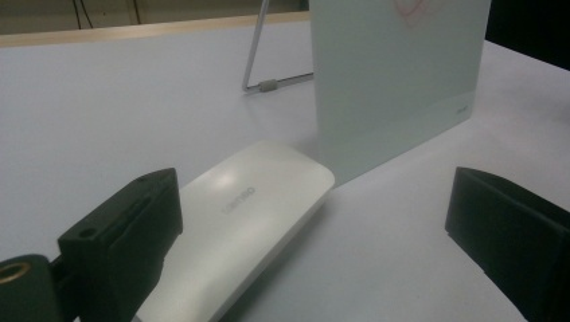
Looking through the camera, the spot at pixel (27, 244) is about 16 cm away.
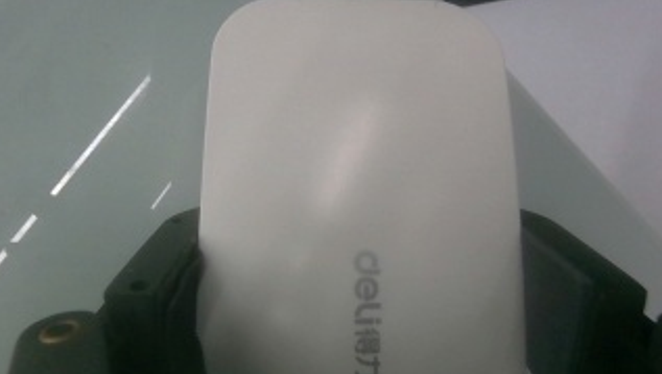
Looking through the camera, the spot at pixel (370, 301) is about 8 cm away.
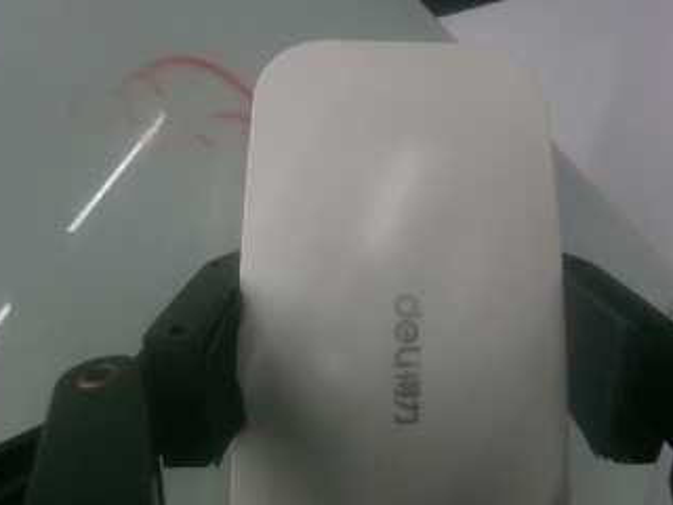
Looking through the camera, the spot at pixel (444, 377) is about 8 cm away.
